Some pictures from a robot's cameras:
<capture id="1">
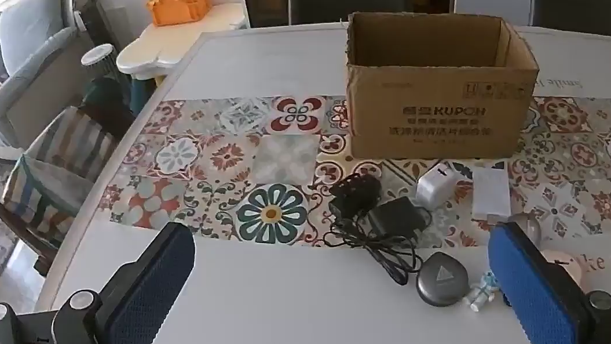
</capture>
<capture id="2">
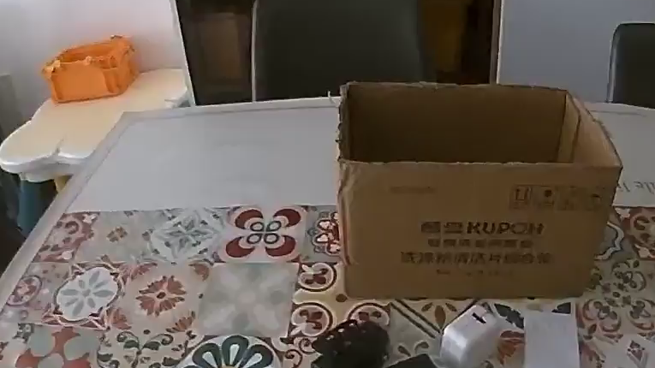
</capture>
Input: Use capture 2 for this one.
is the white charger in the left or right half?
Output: Right.
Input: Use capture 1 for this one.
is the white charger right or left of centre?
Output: Right.
